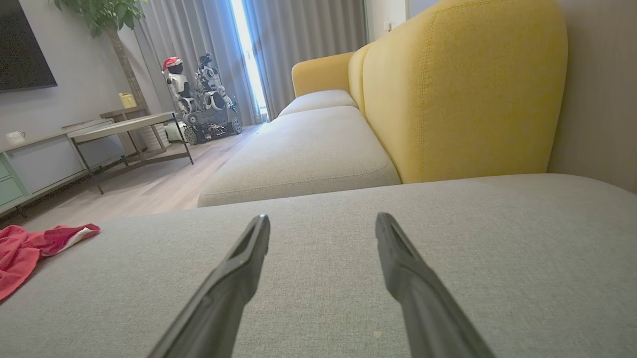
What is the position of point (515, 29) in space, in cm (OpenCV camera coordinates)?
(36.0, -27.3, 48.6)

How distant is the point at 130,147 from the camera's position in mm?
2829

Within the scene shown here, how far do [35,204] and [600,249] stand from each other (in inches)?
127.76

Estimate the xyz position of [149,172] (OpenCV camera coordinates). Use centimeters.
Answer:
(-154.8, -6.1, 239.8)

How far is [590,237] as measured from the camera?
27.0 centimetres

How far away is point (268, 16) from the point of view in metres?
3.476

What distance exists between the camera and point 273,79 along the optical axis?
3.737m

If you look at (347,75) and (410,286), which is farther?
(347,75)

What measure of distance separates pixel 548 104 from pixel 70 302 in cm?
85.6

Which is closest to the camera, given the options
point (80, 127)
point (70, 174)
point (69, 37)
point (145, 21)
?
point (70, 174)

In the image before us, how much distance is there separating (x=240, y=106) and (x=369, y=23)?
2.001m

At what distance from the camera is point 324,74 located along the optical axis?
2825mm

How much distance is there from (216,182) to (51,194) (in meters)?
2.589

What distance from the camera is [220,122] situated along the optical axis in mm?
3433

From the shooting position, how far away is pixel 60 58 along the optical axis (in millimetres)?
2499

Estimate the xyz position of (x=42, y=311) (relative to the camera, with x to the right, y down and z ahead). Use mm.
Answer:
(-345, 164, 298)

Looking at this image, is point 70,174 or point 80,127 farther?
point 80,127

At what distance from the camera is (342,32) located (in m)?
3.490

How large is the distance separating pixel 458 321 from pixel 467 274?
0.225 meters

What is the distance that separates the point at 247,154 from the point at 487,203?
0.734 meters

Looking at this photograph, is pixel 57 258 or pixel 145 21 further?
pixel 145 21

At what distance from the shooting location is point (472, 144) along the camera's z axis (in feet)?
1.846

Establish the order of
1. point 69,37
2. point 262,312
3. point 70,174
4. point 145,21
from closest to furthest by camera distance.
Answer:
point 262,312, point 70,174, point 69,37, point 145,21
